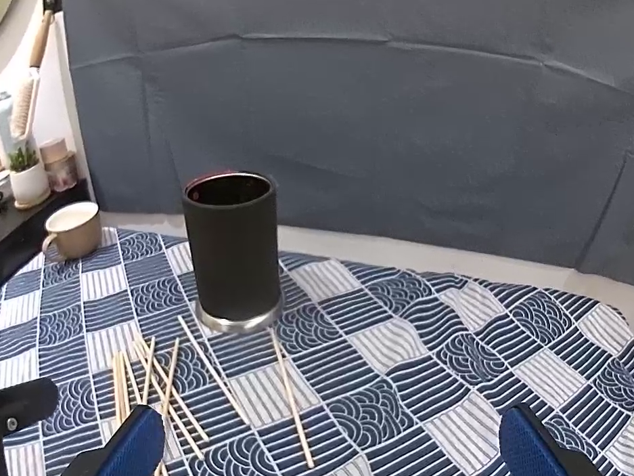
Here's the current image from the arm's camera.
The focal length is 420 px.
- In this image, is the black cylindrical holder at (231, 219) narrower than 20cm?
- Yep.
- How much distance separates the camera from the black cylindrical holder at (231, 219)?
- 41.6cm.
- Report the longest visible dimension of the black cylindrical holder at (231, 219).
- 19.6cm.
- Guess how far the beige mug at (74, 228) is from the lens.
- 57.7cm.
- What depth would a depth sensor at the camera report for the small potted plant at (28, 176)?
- 61.9cm.
